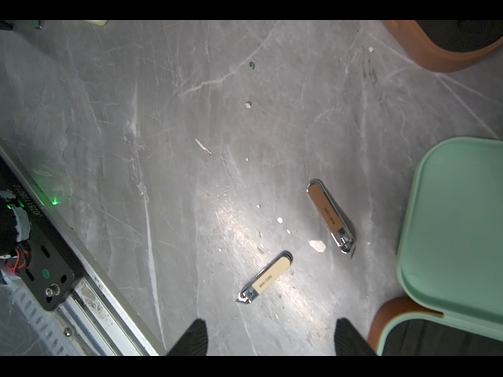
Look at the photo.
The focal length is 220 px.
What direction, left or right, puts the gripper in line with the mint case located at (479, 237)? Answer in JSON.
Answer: {"result": "right"}
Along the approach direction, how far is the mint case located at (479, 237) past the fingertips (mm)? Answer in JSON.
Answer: {"result_mm": 64}
